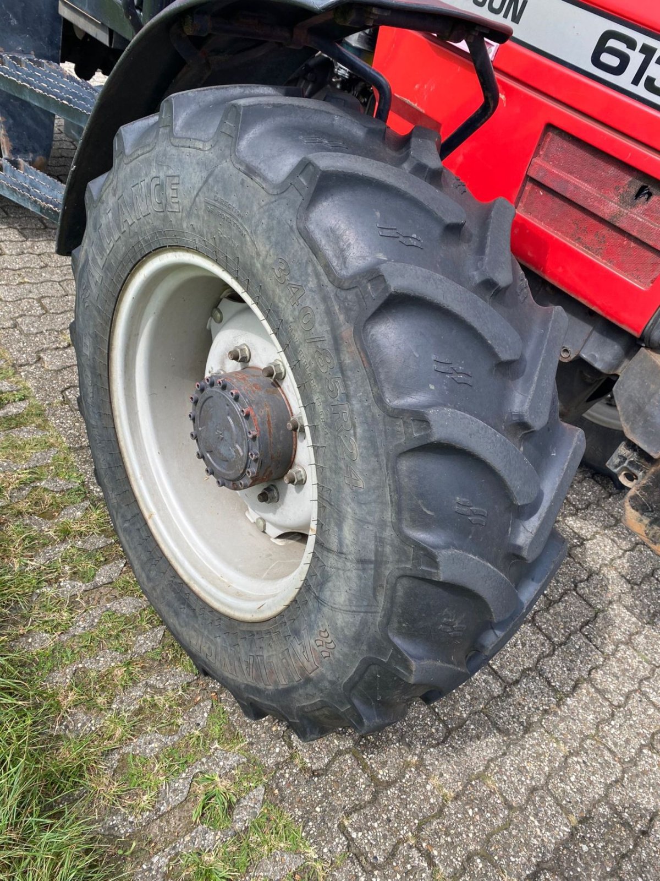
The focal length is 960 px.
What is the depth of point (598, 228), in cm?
175.5
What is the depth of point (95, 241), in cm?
184.3
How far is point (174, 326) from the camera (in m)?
1.947
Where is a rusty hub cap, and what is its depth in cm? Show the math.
Location: (242, 428)
Edges: (224, 374), (260, 483)
Size in the image = sqrt((260 - 224)^2 + (483 - 374)^2) = 115 px
Real size: about 20.7 cm
Depth = focal length * real size / size in the image = 960 * 20.7 / 115 = 172.8 cm
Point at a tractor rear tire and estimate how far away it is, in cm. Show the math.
Location: (368, 395)
Edges: (253, 86), (434, 699)
Size in the image = sqrt((434 - 253)^2 + (699 - 86)^2) = 639 px
Real size: about 100.5 cm
Depth = focal length * real size / size in the image = 960 * 100.5 / 639 = 151.0 cm
